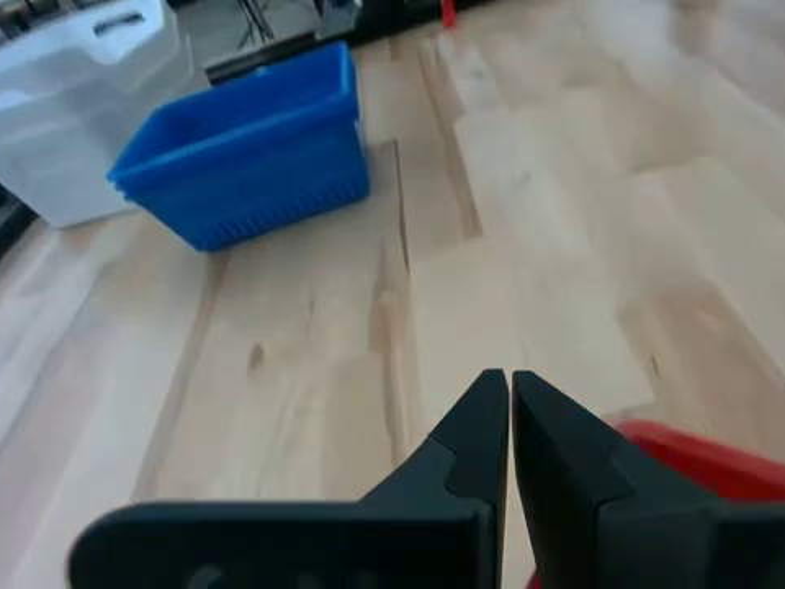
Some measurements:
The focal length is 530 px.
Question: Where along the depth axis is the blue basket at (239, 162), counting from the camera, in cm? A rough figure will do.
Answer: approx. 32cm

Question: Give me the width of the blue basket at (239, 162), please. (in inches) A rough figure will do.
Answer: approx. 6in

